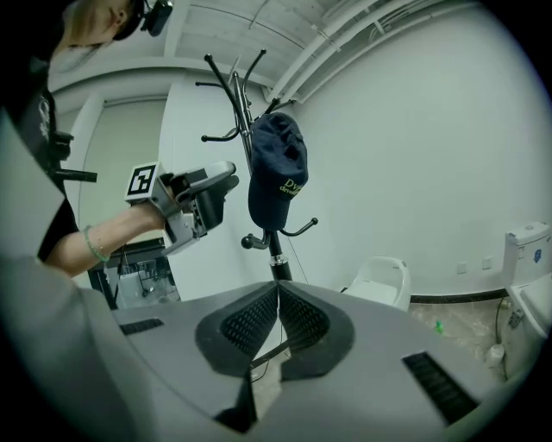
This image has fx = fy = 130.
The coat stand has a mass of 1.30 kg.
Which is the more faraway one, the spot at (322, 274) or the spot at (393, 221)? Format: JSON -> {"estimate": "spot at (322, 274)"}
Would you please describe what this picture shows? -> A wide-angle view over a grey gripper shows a dark blue cap hanging on a black coat stand in a white-walled room, with a person at the left wearing a gripper device on their arm and a white chair in the background.
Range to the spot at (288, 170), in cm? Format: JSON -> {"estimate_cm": 24.4}
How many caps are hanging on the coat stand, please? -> There is one cap hanging on the coat stand.
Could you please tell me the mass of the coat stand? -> The coat stand has a mass of 1.30 kg.
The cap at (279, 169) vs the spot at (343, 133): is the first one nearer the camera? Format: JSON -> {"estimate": true}
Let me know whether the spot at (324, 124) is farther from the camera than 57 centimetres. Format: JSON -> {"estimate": true}
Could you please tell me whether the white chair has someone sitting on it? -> No, the white chair has nobody sitting on it.
